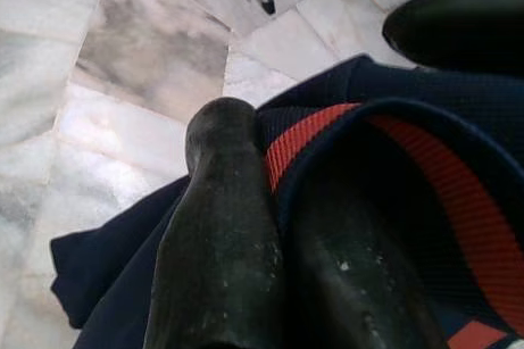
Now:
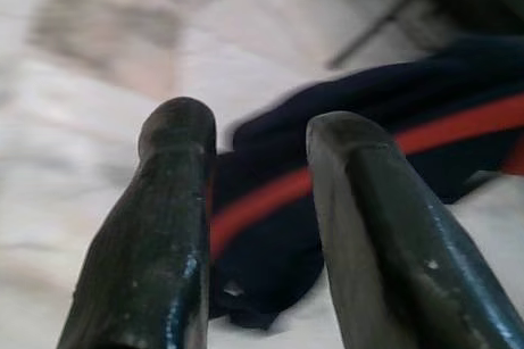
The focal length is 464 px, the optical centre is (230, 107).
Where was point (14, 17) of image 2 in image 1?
[62, 42]
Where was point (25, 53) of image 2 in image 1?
[72, 79]
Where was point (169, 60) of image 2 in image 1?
[214, 88]
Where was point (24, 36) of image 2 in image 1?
[72, 61]
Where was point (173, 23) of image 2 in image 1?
[219, 50]
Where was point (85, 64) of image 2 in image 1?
[130, 90]
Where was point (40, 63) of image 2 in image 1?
[85, 88]
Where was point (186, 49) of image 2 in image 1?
[232, 77]
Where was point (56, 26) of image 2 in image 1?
[103, 52]
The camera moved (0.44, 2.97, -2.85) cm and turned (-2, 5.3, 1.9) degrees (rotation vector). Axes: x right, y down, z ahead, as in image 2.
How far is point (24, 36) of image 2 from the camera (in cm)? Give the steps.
Match in image 1: (72, 61)
Lens distortion: small
With the camera's turn undone = (72, 61) rotated by (2, -5.3, -1.9) degrees = (20, 49)
Shift in y = 49 − 36 = 13 px
Pixels from centre = 49 − 107 = -58 px
Depth = (focal length × move down − pixels from centre × move ahead) / shift = (464 × 2.97 − (-58) × (-2.85)) / 13 = (1378.08 − 165.3) / 13 = 1212.78 / 13 = 93.3 cm
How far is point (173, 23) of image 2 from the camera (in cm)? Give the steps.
Match in image 1: (219, 50)
Lens distortion: small
With the camera's turn undone = (219, 50) rotated by (2, -5.3, -1.9) degrees = (173, 34)
Shift in y = 34 − 23 = 11 px
Pixels from centre = 34 − 107 = -73 px
Depth = (focal length × move down − pixels from centre × move ahead) / shift = (464 × 2.97 − (-73) × (-2.85)) / 11 = (1378.08 − 208.05) / 11 = 1170.03 / 11 = 106.4 cm
